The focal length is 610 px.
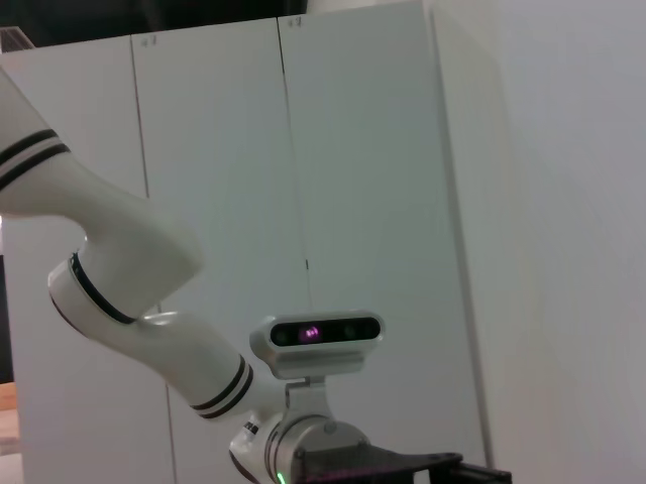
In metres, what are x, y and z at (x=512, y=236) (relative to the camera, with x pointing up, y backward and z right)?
(0.011, -1.035, 0.308)

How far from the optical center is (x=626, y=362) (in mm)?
765

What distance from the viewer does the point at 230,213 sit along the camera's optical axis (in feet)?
3.888

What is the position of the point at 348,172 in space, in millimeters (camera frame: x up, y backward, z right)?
(139, -1200, 37)

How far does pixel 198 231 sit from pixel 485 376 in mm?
621

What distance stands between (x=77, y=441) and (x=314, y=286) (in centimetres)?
53.3

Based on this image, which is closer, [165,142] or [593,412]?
[593,412]

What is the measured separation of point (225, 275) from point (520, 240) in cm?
54.5

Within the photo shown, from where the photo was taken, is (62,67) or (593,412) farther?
(62,67)

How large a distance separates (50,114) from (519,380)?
1.004 meters

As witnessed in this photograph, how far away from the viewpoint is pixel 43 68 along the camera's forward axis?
1203mm

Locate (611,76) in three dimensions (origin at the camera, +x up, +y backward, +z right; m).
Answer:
(0.194, -0.716, 0.326)

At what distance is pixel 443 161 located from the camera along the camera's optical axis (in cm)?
120.8

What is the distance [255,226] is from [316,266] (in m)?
0.141

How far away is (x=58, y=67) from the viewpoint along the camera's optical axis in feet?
3.949

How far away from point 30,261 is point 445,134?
0.839 meters

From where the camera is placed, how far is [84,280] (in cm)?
56.5

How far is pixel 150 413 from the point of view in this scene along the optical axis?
1.170 meters

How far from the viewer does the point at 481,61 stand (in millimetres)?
1067

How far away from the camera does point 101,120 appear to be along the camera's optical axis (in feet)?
3.910
